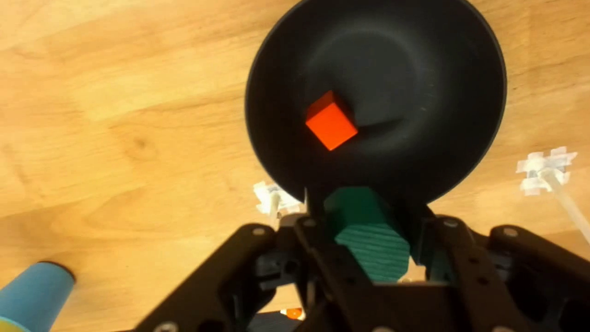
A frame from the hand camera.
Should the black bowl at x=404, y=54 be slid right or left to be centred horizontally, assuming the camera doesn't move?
left
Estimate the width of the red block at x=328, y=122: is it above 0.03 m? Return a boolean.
True
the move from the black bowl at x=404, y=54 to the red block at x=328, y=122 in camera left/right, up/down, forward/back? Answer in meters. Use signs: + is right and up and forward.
[-0.059, -0.053, +0.000]
